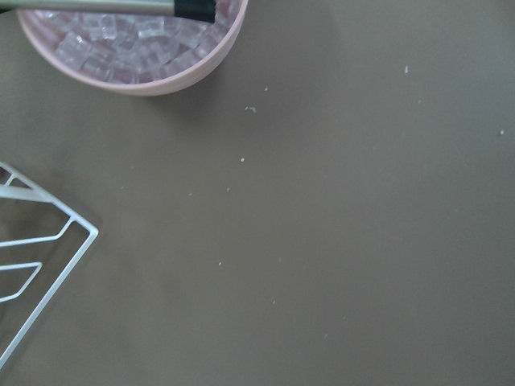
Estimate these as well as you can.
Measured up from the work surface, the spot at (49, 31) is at 80 millimetres.
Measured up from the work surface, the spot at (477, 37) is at 0 millimetres.
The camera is 379 millimetres above the work surface.
